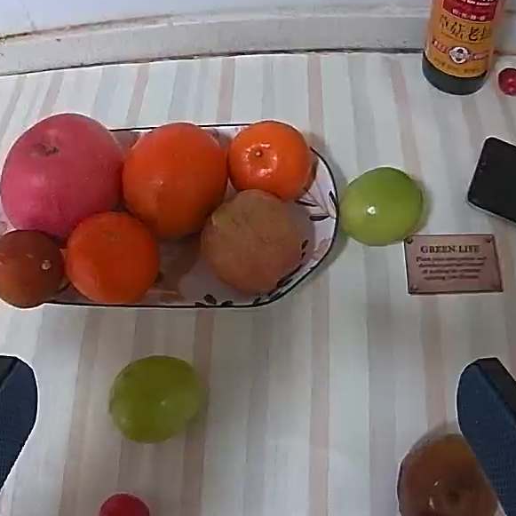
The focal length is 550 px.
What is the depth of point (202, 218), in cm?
37.7
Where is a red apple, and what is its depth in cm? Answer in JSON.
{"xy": [60, 171], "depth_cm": 36.1}
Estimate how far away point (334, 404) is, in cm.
34.4
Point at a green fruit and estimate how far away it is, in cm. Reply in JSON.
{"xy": [156, 398], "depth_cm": 31.7}
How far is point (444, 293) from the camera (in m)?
0.378
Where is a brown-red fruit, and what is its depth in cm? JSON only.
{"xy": [442, 488], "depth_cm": 26.7}
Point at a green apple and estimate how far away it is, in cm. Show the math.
Location: (380, 204)
Endpoints: (338, 206), (427, 206)
Apparent span = 427 - 338 = 89 px
Physical span ≈ 6.3 cm
Distance from the camera = focal length × physical span / apparent span = 550 × 6.3 / 89 = 38.9 cm
